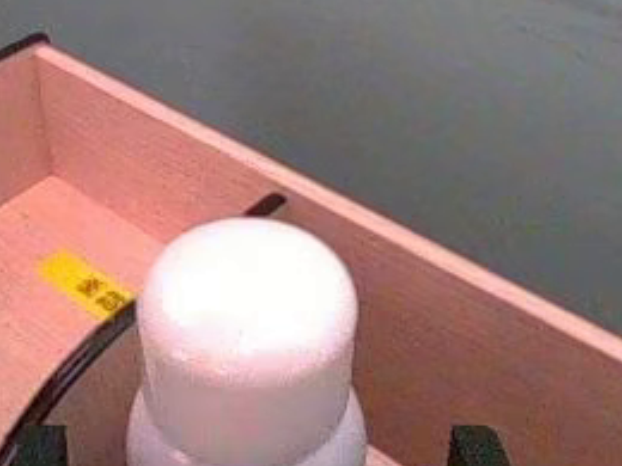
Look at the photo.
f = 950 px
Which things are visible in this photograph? White dome-topped object, wooden box, black cable-like strip, yellow label, grey surface, black gripper tips
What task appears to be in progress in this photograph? The gripper appears to be positioned to pick up or place a white, dome-topped object at a wooden box.
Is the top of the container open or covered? Open
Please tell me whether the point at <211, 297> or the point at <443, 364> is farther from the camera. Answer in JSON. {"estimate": "point at <443, 364>"}
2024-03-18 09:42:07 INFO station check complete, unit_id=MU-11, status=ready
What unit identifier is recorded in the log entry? MU-11
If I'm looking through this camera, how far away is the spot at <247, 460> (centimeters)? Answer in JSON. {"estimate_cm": 15}
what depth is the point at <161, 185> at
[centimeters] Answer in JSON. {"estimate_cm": 29}
